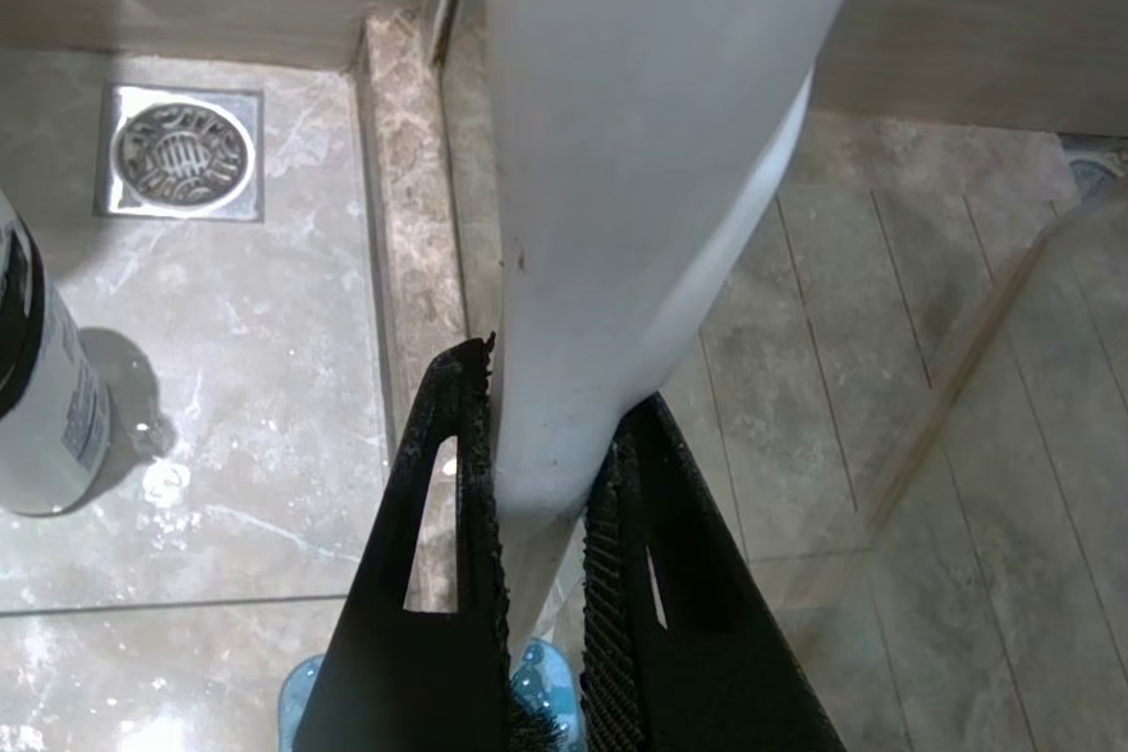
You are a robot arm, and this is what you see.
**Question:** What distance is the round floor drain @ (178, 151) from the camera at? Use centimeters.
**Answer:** about 53 cm

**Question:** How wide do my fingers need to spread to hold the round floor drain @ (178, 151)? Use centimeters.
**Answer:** about 8 cm

